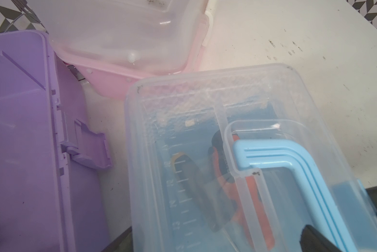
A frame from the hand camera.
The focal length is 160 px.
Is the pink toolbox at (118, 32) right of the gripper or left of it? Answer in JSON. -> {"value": "left"}
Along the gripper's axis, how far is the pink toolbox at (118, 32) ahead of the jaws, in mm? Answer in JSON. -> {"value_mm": 133}
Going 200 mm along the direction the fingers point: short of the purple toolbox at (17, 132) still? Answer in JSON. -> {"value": false}
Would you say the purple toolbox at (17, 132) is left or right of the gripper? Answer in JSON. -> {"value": "left"}
